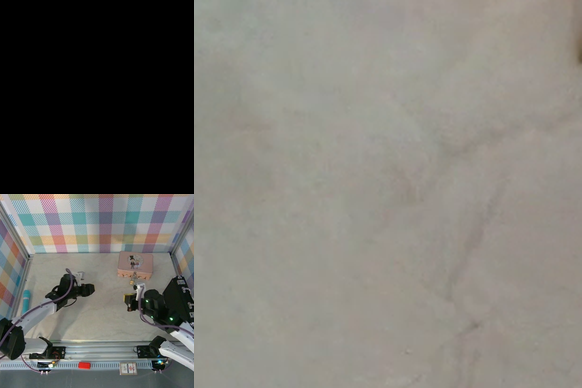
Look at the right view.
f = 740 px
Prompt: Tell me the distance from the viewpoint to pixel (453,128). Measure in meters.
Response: 0.353 meters

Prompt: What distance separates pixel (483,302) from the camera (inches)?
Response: 12.8 inches

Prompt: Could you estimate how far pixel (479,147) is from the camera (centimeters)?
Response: 35.6 centimeters

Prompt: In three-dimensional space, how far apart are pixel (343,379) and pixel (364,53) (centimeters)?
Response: 14.7 centimeters

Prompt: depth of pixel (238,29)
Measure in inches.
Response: 12.7 inches

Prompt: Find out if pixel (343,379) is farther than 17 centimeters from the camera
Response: yes

